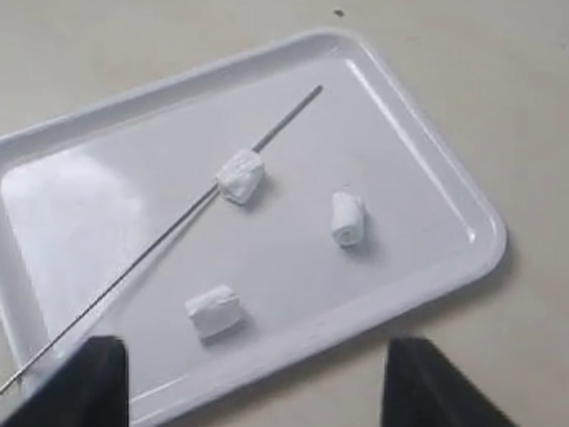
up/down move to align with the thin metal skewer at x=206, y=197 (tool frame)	10.3 cm down
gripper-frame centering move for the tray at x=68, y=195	10.8 cm to the left, then 10.2 cm down
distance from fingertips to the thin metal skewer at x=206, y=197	35.4 cm
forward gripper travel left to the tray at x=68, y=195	34.0 cm
